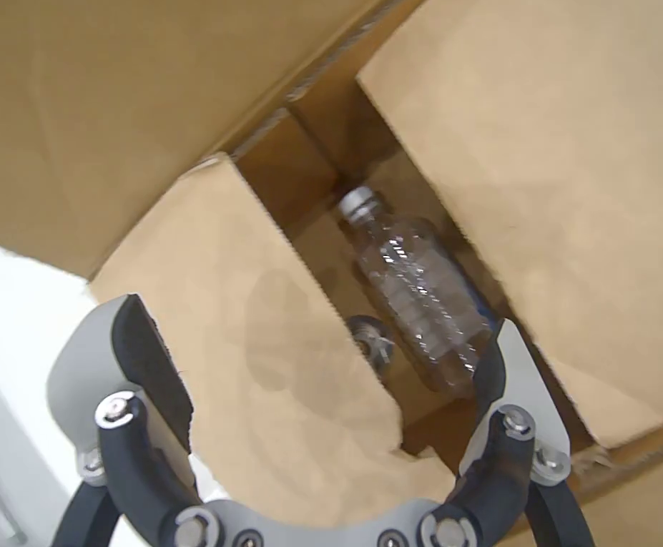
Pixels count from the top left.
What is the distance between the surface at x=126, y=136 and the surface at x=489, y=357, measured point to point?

About 16.3 cm.

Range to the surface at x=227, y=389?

17.7 cm from the camera.

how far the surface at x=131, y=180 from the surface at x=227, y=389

Roughly 11.3 cm in a straight line.

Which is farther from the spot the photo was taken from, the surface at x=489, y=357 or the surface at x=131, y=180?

Farther: the surface at x=131, y=180

